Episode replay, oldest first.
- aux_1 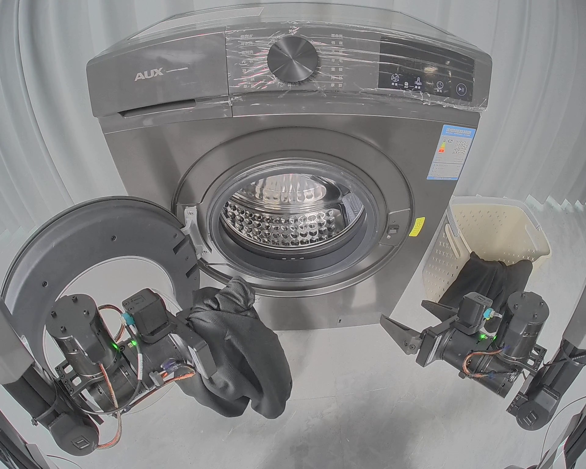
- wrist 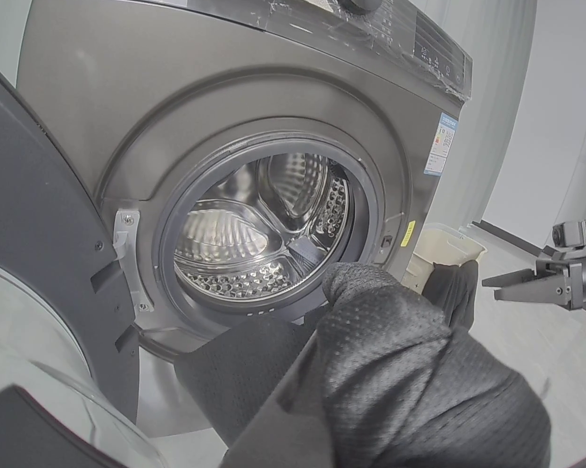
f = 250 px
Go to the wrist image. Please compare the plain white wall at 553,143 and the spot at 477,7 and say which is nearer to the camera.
the spot at 477,7
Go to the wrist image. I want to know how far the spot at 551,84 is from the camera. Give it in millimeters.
1137 millimeters
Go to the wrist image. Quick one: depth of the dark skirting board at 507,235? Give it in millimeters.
1798 millimeters
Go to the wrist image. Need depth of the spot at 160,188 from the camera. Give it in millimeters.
231 millimeters
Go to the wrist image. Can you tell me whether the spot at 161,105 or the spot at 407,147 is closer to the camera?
the spot at 161,105
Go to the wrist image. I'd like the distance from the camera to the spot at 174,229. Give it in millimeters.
254 millimeters
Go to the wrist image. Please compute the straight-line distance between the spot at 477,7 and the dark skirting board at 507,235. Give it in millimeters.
2011 millimeters
